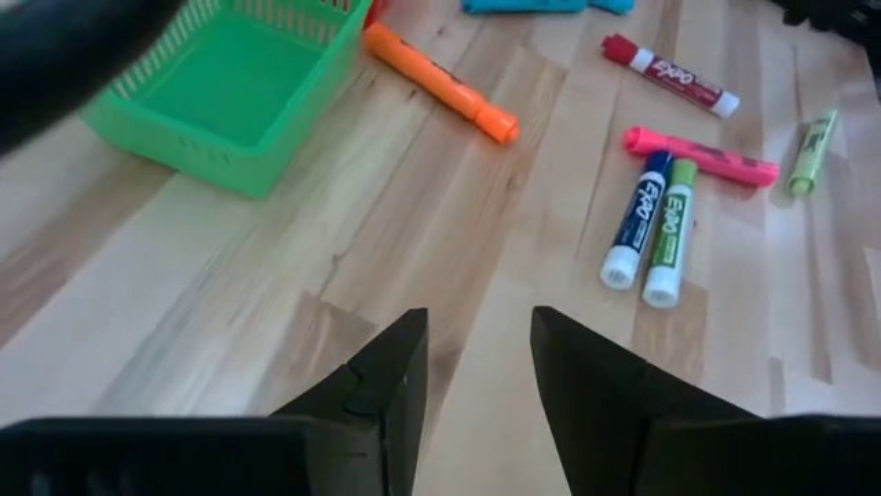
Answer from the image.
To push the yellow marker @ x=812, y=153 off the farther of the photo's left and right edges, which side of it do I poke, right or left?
Right.
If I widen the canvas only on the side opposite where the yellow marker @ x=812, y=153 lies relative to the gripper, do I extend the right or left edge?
Left.
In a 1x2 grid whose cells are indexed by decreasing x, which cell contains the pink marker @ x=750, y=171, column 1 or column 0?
Column 0.
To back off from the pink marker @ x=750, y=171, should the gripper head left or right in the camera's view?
Left.
